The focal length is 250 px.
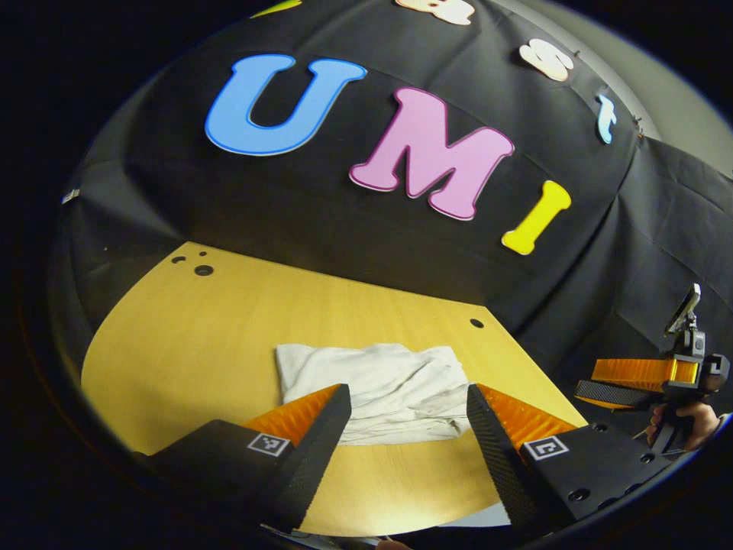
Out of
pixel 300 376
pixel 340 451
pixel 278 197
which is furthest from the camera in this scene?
pixel 278 197

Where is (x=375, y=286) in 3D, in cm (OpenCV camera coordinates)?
(2.6, 4.1, 74.8)

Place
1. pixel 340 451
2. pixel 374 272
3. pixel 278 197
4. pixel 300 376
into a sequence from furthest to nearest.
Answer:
pixel 374 272, pixel 278 197, pixel 300 376, pixel 340 451

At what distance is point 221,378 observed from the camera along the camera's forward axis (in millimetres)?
300

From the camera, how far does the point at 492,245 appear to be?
2.016 ft

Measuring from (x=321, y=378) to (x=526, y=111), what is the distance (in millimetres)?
729

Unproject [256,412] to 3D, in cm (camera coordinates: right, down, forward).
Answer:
(-16.8, 21.5, 27.1)

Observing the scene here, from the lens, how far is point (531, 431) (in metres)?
0.065

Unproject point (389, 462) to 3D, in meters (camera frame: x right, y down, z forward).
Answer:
(0.013, 0.291, 0.241)

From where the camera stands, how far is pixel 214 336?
37.3 cm

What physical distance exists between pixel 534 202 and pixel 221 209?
2.693 ft

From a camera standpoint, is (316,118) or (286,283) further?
(286,283)

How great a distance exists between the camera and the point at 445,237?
59.5cm

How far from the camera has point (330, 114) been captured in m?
0.371

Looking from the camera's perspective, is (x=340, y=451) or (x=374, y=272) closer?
(x=340, y=451)

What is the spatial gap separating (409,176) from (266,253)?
0.442 meters

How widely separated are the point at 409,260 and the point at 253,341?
0.450 metres

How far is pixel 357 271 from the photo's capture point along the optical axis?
679 millimetres

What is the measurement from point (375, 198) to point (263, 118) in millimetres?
323

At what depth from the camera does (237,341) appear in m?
0.385

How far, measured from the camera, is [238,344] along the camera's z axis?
15.01 inches

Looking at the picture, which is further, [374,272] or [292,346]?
[374,272]

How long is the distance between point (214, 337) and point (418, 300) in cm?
58.2
